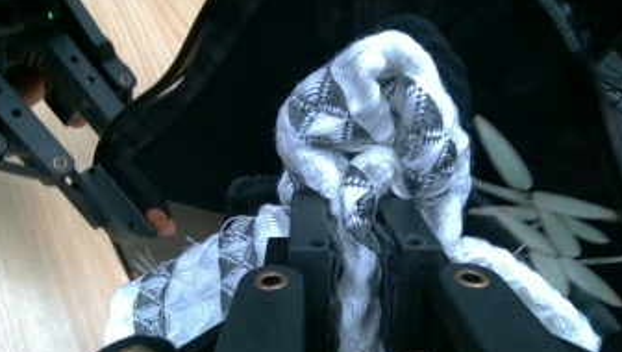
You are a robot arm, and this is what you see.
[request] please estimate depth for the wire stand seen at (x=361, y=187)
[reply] No wire stand in view
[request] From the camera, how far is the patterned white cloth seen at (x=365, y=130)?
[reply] 9.3 cm
